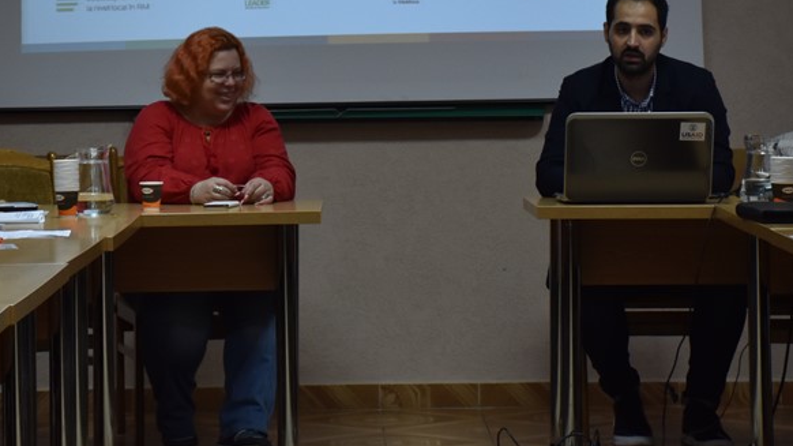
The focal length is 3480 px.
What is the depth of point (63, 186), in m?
9.66
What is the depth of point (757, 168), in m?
9.81
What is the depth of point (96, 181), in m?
9.71
